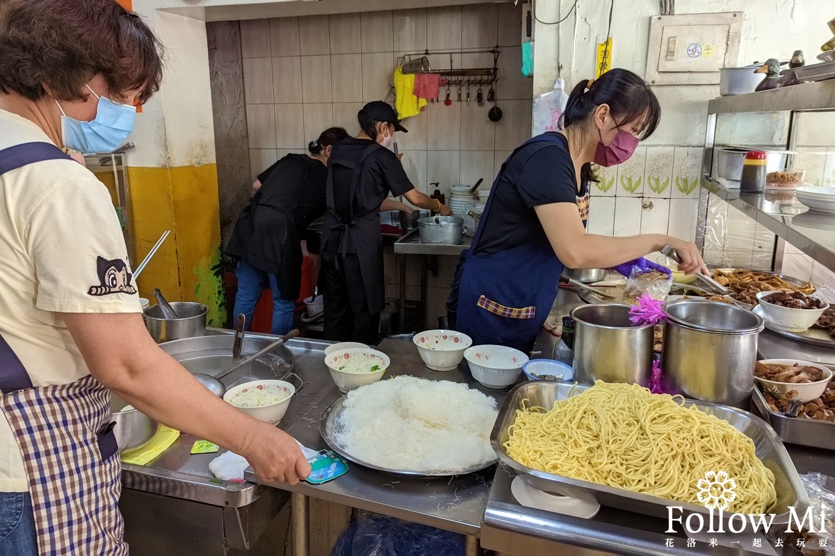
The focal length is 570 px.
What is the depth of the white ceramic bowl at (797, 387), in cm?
149.2
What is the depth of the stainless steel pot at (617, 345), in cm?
160.2
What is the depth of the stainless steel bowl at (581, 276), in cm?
291.8
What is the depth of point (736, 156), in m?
2.658
